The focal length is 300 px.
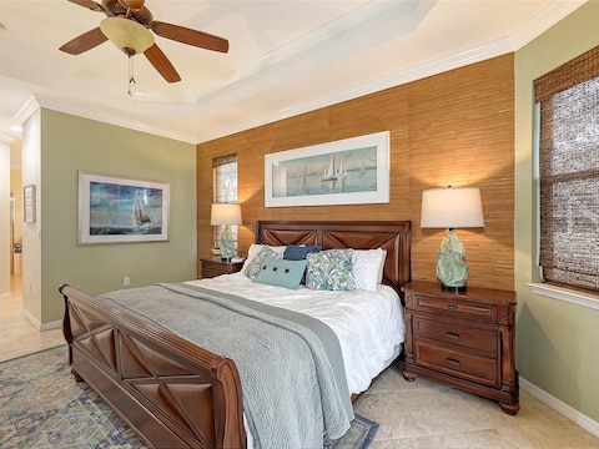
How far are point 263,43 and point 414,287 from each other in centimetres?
266

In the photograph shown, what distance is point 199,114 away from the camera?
416cm

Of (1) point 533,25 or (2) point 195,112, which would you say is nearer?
(1) point 533,25

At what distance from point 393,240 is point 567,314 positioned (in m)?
1.38

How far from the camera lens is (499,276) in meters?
2.64

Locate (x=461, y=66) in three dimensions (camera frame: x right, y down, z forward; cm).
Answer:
(146, -143, 281)

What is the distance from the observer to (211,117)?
14.2 feet

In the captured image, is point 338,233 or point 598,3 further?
point 338,233

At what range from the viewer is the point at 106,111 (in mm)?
4058

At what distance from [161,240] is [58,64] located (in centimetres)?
259

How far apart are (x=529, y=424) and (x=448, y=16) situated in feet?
9.64

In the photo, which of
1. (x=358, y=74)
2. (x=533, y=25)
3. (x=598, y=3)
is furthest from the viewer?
(x=358, y=74)

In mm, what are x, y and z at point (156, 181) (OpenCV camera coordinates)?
(-2264, -678, 4724)

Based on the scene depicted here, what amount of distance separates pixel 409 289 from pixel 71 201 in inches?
164

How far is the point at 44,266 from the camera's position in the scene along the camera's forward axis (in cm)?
362

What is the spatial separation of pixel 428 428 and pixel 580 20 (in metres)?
2.90

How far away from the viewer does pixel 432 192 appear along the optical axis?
2.59 metres

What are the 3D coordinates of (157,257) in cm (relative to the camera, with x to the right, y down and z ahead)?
(-227, 53, 479)

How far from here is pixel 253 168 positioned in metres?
4.41

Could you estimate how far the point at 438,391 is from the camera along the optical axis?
8.07ft

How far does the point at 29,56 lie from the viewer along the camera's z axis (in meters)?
3.00

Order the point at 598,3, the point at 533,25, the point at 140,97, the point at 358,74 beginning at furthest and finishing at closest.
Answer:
the point at 140,97, the point at 358,74, the point at 533,25, the point at 598,3

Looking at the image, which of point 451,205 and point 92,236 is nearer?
point 451,205
